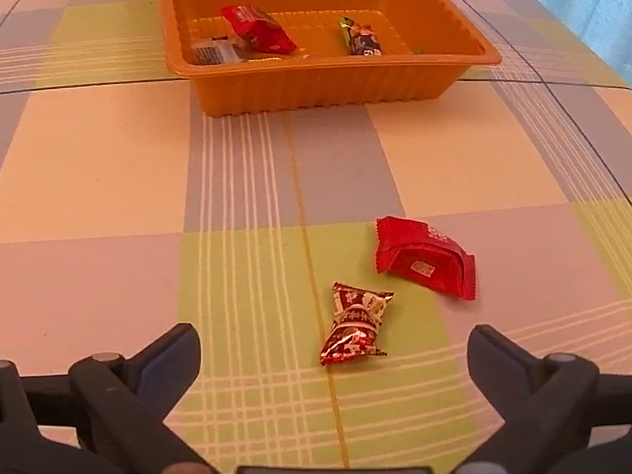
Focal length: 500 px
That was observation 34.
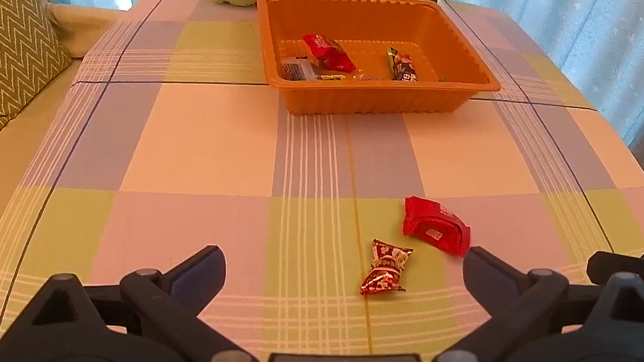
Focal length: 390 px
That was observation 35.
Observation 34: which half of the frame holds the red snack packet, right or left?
right
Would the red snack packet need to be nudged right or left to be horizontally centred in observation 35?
left
